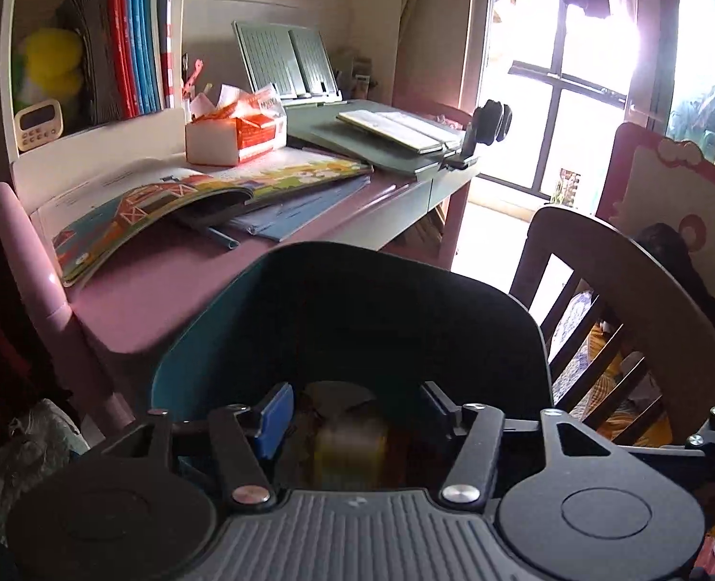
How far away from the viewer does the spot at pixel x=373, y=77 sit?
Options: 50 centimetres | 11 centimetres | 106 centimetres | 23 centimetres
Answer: 106 centimetres
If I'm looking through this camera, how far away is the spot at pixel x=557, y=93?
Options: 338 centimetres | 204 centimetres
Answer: 204 centimetres
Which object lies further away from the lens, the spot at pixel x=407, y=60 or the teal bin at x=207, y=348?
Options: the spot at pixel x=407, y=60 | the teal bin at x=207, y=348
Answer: the spot at pixel x=407, y=60
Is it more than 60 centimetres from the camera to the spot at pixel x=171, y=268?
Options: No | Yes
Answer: No
